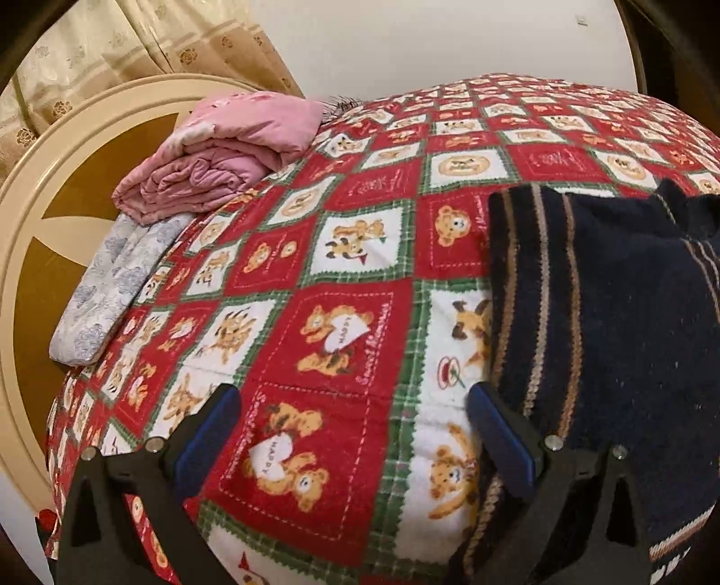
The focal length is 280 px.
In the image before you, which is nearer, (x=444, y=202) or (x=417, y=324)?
(x=417, y=324)

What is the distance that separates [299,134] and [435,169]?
0.386m

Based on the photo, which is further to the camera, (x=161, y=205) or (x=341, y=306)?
(x=161, y=205)

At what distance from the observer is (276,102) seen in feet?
1.804

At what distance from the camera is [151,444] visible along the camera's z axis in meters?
0.062

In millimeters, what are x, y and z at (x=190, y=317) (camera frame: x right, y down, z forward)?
(-173, 10, 259)

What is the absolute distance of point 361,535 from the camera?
8.3 cm

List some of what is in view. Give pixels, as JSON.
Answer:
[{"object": "headboard", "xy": [27, 252]}]

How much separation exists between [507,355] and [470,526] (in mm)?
72

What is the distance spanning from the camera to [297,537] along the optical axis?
88 mm

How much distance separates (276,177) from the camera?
45.5 centimetres

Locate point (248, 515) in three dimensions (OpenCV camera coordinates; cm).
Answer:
(-5.1, 10.3, 10.0)

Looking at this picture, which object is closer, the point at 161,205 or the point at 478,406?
the point at 478,406

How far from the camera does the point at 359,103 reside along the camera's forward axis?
896mm

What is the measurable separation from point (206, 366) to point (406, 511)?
0.561 ft

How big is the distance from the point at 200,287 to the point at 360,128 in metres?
0.416

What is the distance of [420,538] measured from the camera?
0.075 metres

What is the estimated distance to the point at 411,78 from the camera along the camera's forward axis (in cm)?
117.9
